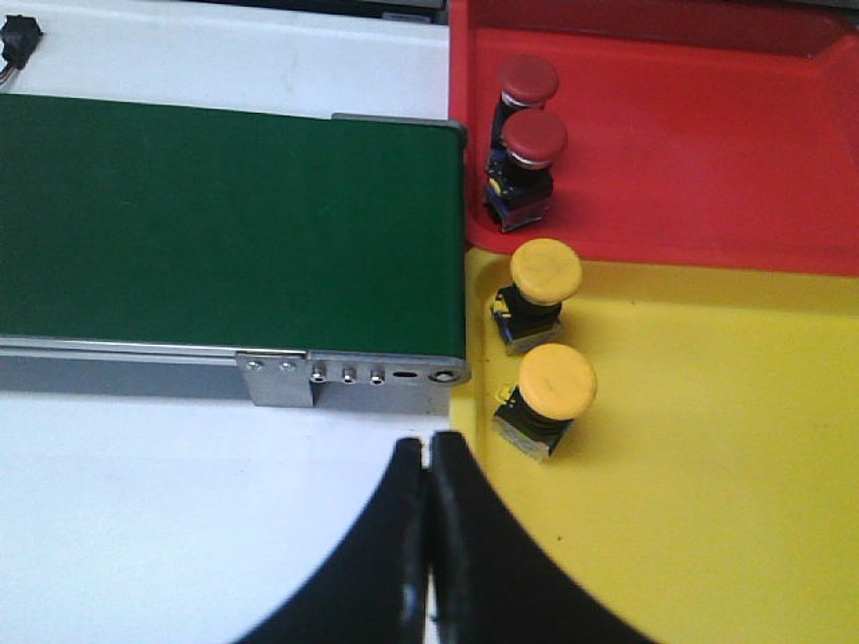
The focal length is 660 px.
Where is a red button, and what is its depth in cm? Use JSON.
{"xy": [526, 77], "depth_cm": 40.3}
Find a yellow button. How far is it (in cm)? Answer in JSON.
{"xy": [556, 376], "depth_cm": 31.1}
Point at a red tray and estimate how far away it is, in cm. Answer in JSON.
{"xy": [708, 113], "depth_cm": 50.4}
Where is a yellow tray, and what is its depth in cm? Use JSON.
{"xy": [695, 499], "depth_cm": 36.3}
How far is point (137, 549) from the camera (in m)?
0.334
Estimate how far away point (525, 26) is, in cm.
53.0
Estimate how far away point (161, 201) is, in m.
0.349
